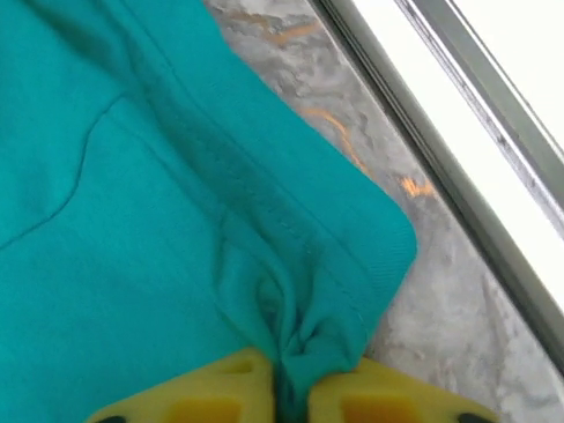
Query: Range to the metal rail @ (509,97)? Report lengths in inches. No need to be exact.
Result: 4 in
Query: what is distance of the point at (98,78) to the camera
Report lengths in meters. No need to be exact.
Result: 0.10 m
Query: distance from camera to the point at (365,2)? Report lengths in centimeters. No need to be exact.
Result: 10 cm
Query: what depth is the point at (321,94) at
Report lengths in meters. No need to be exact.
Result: 0.10 m
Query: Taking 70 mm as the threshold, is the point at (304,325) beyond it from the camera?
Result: Yes
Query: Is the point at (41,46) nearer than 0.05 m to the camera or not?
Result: No
